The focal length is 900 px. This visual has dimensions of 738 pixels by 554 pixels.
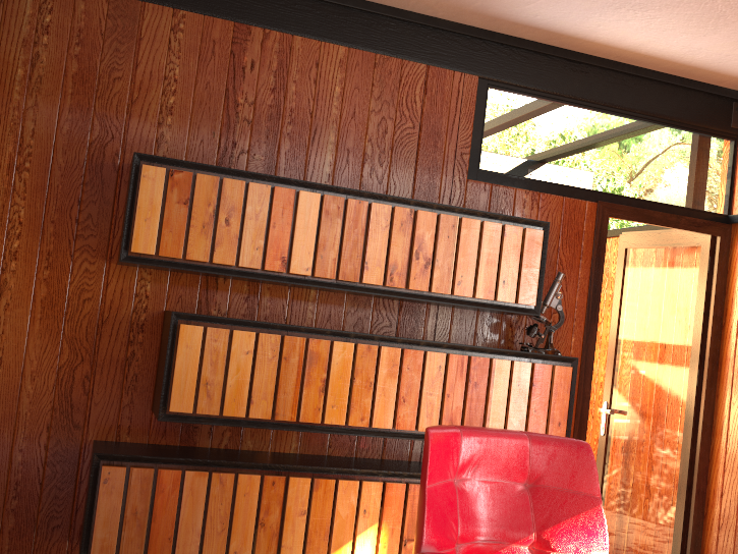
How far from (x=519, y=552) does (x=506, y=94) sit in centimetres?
210

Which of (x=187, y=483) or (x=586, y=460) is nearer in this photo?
(x=586, y=460)

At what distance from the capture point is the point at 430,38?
387cm

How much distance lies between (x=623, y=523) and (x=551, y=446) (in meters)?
2.13

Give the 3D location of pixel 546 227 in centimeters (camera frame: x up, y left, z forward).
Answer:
(20, -73, 369)

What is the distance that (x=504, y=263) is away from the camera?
360cm

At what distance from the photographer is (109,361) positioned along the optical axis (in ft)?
11.4

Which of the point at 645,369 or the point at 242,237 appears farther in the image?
the point at 645,369

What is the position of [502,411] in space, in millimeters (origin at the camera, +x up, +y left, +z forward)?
(-540, -534, 3587)

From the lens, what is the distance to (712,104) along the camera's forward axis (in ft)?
14.1

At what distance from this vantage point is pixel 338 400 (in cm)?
339

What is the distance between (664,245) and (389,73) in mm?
1792

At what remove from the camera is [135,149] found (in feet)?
11.5

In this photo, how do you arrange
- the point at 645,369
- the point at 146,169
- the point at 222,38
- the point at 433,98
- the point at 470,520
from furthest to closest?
the point at 645,369 > the point at 433,98 > the point at 222,38 > the point at 146,169 > the point at 470,520

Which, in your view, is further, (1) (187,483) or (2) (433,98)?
(2) (433,98)

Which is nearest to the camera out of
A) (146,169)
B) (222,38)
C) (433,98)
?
(146,169)

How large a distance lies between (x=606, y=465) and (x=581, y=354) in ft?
3.44

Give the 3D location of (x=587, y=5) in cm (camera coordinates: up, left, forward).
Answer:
(106, -86, 351)

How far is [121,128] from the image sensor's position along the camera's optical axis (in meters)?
3.50

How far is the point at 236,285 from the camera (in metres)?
3.61

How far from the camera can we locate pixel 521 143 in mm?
4015

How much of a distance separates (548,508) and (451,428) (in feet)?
1.27

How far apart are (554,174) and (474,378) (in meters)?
1.09
